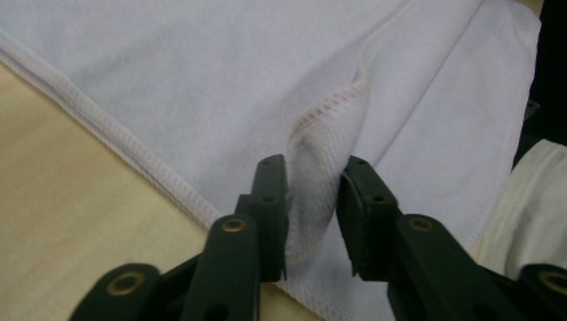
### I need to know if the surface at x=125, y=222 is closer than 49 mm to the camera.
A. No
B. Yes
A.

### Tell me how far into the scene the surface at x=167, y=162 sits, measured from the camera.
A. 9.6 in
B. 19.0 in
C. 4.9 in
C.

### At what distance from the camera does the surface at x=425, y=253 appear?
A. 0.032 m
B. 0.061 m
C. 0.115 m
B.

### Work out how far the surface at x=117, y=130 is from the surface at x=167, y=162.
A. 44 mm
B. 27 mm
B.

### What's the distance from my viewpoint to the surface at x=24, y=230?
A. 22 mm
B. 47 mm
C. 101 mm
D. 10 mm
C.

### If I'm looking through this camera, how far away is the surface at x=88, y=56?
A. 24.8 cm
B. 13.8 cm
B.

